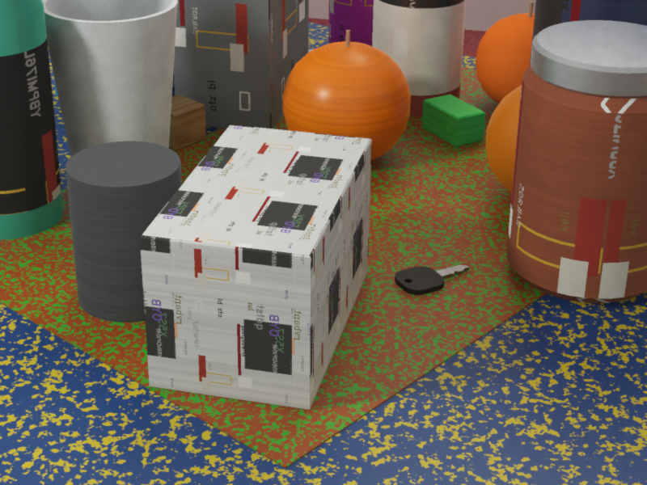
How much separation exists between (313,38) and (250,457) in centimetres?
54.1

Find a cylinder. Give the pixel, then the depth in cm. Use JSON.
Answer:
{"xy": [116, 221], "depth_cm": 57.0}

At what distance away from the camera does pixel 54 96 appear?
86.3 centimetres

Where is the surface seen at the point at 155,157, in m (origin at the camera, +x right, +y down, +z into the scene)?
(-0.080, -0.041, 0.592)

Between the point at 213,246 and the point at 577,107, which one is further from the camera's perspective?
the point at 577,107

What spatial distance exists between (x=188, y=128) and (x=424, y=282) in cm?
22.4

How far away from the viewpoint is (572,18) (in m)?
0.720

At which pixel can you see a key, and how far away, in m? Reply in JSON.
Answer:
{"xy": [425, 278], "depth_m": 0.631}

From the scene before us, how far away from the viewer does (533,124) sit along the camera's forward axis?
23.28 inches

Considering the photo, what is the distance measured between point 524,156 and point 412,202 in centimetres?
12.3

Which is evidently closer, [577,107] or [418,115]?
[577,107]

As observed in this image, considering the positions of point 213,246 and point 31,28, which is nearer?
point 213,246

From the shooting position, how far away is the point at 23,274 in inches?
25.04

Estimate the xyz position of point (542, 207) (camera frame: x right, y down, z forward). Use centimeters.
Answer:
(10.6, -1.7, 60.1)

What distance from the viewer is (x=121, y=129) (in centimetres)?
68.7

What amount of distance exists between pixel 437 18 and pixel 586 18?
12.1cm

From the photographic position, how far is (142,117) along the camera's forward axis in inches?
27.09

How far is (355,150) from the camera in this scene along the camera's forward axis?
59.2 cm

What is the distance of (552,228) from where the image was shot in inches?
23.64
